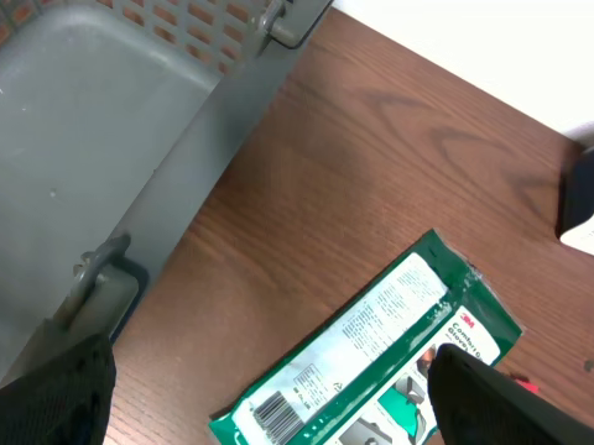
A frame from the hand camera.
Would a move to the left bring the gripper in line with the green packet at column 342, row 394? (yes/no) no
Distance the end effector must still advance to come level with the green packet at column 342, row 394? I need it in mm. 182 mm along the approach axis.
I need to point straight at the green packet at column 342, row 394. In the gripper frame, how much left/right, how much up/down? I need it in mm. You'd move 67 mm right and 223 mm down.
